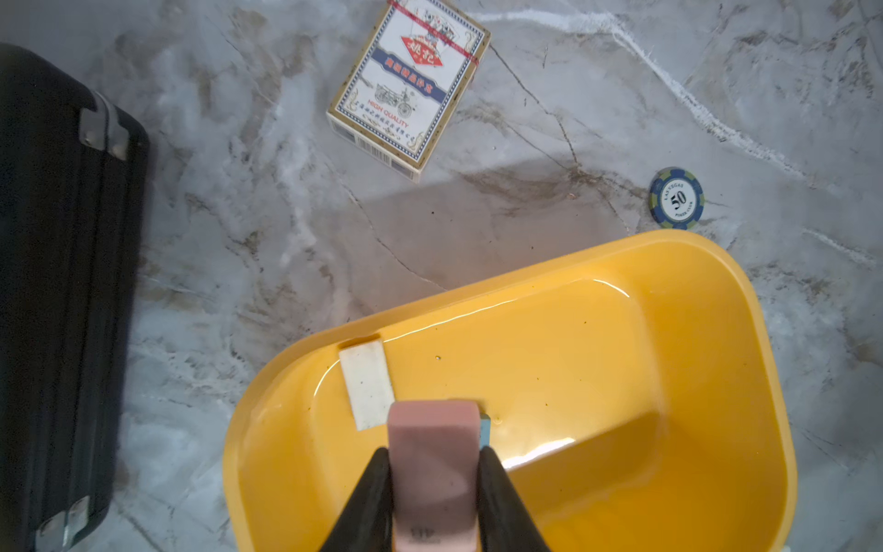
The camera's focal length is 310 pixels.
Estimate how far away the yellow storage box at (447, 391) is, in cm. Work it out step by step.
Physical span ≈ 23.3 cm
Opposite edges: (246, 391), (781, 391)
Span in the image = 781 - 246 = 535 px
Distance = focal length * physical span / span in the image = 310 * 23.3 / 535 = 13.5 cm
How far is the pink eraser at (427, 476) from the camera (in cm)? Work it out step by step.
Physical span ≈ 2.2 cm
Opposite edges: (392, 476), (477, 476)
Span in the image = 477 - 392 = 85 px
Distance = focal length * physical span / span in the image = 310 * 2.2 / 85 = 8.0 cm
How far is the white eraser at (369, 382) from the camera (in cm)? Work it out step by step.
Physical span ≈ 2.4 cm
Opposite edges: (346, 389), (389, 377)
Span in the image = sqrt((389 - 346)^2 + (389 - 377)^2) = 45 px
Distance = focal length * physical span / span in the image = 310 * 2.4 / 45 = 16.5 cm
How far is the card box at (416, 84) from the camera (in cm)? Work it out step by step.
Physical span ≈ 5.6 cm
Opposite edges: (362, 54), (455, 105)
Span in the image = sqrt((455 - 362)^2 + (105 - 54)^2) = 106 px
Distance = focal length * physical span / span in the image = 310 * 5.6 / 106 = 16.4 cm
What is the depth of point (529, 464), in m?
0.194
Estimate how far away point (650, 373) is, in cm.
20.0
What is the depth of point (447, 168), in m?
0.191
